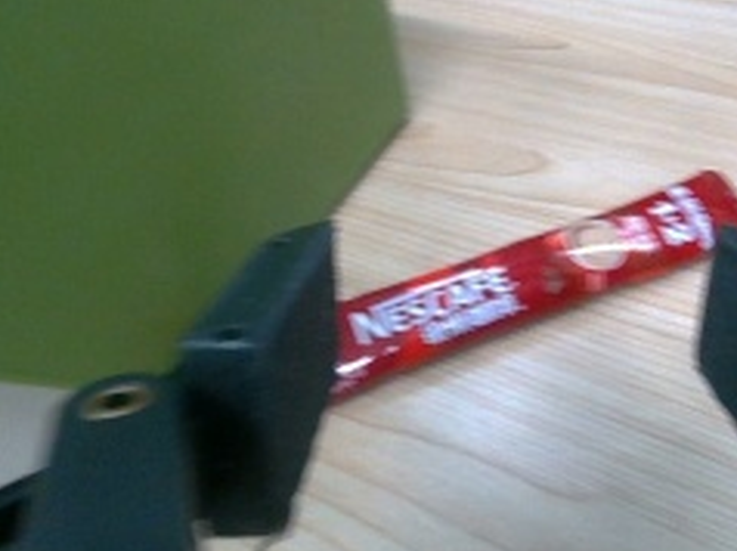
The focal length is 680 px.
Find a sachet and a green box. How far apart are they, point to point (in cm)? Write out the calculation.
Sachet: pixel (540, 280), depth: about 17.0 cm
Green box: pixel (91, 106), depth: about 12.3 cm
Gap in the image plane: about 9.5 cm
Depth gap = 17.0 - 12.3 = 4.7 cm
Distance = sqrt(gap in the image plane^2 + depth gap^2) = sqrt(9.5^2 + 4.7^2) = 10.6 cm
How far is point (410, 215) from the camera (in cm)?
20.6
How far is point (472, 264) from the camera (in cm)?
17.2
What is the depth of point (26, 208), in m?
0.117
